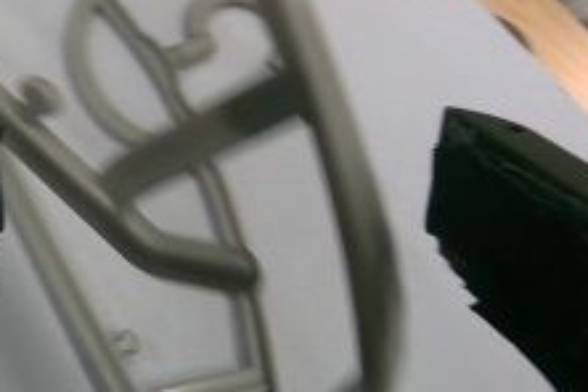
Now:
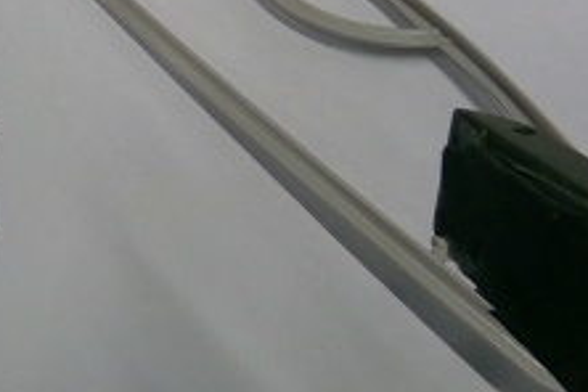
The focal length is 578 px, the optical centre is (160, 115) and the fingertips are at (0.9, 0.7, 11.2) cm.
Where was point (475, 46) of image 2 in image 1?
[225, 175]
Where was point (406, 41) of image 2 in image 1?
[173, 157]
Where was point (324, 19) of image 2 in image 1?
[114, 120]
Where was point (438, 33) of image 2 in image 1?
[202, 154]
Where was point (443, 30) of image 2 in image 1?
[207, 152]
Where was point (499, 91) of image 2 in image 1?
[228, 222]
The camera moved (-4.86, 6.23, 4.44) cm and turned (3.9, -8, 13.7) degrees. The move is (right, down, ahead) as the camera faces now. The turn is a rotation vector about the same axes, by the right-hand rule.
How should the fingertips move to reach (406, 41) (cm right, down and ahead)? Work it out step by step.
Same point in image 1: (173, 157)
Lens distortion: small
With the camera's turn undone = (173, 157) rotated by (-3.9, 8, -13.7) degrees = (269, 183)
Disparity in y = 183 - 41 = 142 px
Pixels from centre = 183 - 115 = 68 px
Depth = (focal length · move down - pixels from centre · move ahead) / disparity = (578 · 6.23 - 68 · 4.44) / 142 = (3600.94 - 301.92) / 142 = 3299.02 / 142 = 23.2 cm
Right of the camera = (x - centre x) · depth / focal length = (406 - 160) · 23.2 / 578 = 9.9 cm
Down from the camera = (y - centre y) · depth / focal length = (41 - 115) · 23.2 / 578 = -3.0 cm
Offset = (right, down, depth) - fingertips = (9.9, -3.0, 23.2) - (0.9, 0.7, 11.2) = (9.0, -3.7, 12.0) cm
If I closed now, would that point be between the fingertips? no
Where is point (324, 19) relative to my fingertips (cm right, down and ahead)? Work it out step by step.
Same point in image 1: (114, 120)
Lens distortion: small
With the camera's turn undone = (114, 120) rotated by (-3.9, 8, -13.7) degrees = (201, 160)
Disparity in y = 160 - 19 = 141 px
Pixels from centre = 160 - 115 = 45 px
Depth = (focal length · move down - pixels from centre · move ahead) / disparity = (578 · 6.23 - 45 · 4.44) / 141 = (3600.94 - 199.8) / 141 = 3401.14 / 141 = 24.1 cm
Right of the camera = (x - centre x) · depth / focal length = (324 - 160) · 24.1 / 578 = 6.8 cm
Down from the camera = (y - centre y) · depth / focal length = (19 - 115) · 24.1 / 578 = -4.0 cm
Offset = (right, down, depth) - fingertips = (6.8, -4.0, 24.1) - (0.9, 0.7, 11.2) = (5.9, -4.7, 12.9) cm
If I closed now, would that point be between the fingertips? no
